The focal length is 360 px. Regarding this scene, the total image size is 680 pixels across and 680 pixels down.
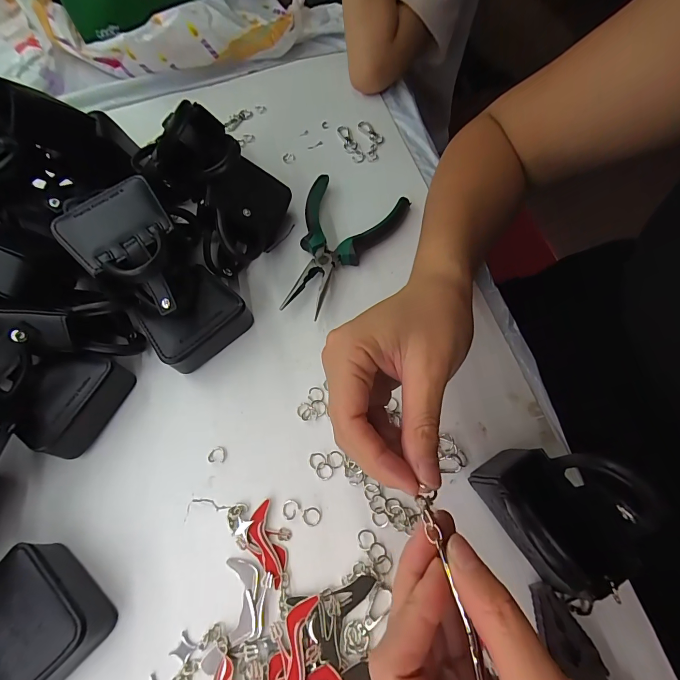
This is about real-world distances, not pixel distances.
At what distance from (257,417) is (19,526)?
0.612ft

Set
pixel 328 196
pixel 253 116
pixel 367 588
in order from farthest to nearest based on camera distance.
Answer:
pixel 253 116 → pixel 328 196 → pixel 367 588

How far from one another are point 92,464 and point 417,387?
0.261 meters

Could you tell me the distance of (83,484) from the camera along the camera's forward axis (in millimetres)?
272

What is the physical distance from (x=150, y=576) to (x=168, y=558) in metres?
0.015

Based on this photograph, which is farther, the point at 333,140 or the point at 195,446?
the point at 333,140

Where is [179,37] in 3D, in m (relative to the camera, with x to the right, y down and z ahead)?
(-0.189, -0.355, 0.424)

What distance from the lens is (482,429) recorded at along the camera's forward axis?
266 millimetres

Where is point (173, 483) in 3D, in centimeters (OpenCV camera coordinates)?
(-12.4, 10.7, 26.8)

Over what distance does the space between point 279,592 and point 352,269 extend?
0.832 feet

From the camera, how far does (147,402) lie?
29.4 cm

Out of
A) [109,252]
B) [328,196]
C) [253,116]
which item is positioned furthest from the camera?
[253,116]

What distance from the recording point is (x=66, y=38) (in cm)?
49.2

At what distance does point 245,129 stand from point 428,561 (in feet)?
1.511

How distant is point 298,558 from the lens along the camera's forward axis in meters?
0.242

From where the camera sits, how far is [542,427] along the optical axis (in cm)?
26.2

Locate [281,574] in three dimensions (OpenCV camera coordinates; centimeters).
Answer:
(-3.9, 15.4, 23.7)

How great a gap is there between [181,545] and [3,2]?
82.6 cm

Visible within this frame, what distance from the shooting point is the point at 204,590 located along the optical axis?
0.238 metres

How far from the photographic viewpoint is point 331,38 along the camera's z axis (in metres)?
0.486

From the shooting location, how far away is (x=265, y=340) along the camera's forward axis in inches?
12.32

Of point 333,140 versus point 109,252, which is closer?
point 109,252
